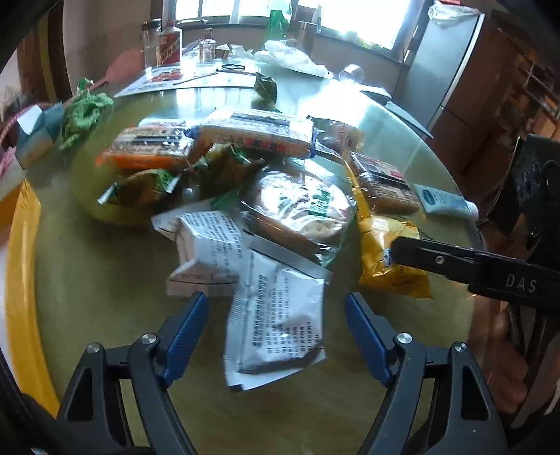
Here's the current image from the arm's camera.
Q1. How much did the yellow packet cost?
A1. I can't tell the price of the yellow packet from the photo.

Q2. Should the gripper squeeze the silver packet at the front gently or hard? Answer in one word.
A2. Gently

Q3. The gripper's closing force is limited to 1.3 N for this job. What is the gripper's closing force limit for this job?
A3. The closing force limit is 1.3 N.

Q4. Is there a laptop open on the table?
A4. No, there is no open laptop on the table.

Q5. What's the range from the camera to the silver-white packet located at (276, 319)? Reply in plain English.
A5. The estimated depth of the silver-white packet located at (276, 319) from the camera is 10.7 cm.

